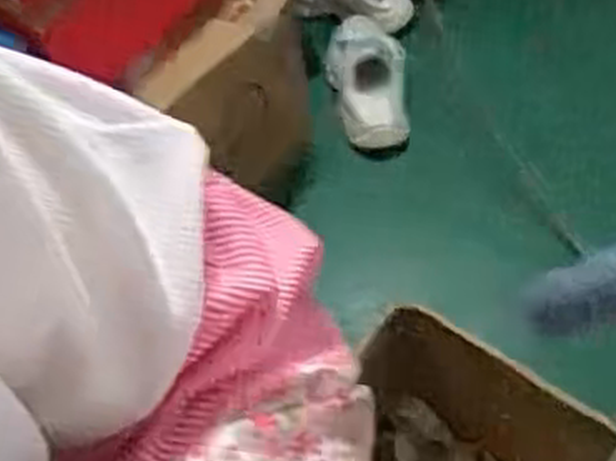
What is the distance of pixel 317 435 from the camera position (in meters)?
0.292

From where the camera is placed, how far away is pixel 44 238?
239mm

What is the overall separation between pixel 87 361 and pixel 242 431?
4.9 centimetres

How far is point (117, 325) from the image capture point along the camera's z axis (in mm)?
259

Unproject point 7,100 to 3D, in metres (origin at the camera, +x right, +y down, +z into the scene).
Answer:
(-0.074, -0.032, 0.243)

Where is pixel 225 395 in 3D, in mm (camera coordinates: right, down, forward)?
(-24, 48, 289)

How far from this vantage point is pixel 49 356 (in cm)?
25.2

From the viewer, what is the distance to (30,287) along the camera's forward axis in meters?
0.239

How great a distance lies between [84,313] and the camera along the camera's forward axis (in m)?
0.250

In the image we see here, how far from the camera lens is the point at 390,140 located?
4.622 feet

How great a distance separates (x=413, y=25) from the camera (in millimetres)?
1461

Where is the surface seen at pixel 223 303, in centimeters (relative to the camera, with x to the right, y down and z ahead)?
(-2.4, 2.1, 28.5)

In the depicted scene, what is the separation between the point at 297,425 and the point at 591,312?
6.18 inches

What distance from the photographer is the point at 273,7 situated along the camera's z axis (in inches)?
47.12
